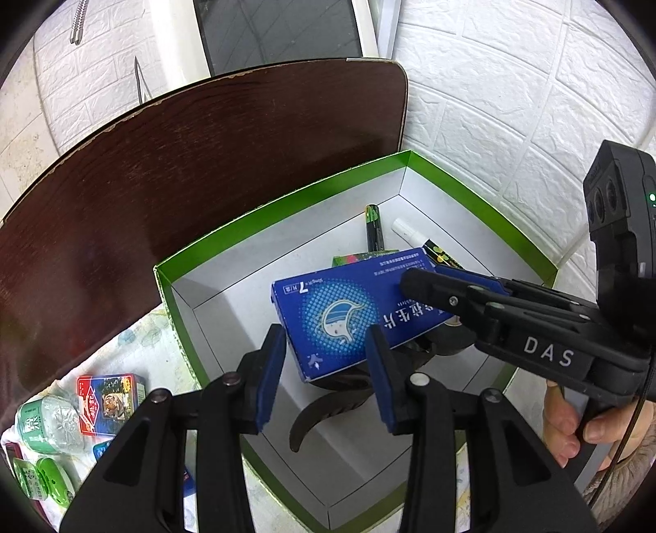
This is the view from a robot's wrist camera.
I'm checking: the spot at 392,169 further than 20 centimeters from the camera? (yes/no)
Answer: yes
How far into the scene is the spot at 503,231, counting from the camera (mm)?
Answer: 206 millimeters
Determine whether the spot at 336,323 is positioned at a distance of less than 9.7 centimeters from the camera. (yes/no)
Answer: no
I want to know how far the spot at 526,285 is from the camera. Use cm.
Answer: 12.8 centimeters
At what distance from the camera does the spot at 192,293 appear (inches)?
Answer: 7.5 inches
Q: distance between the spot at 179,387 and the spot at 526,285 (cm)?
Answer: 27.1 centimeters
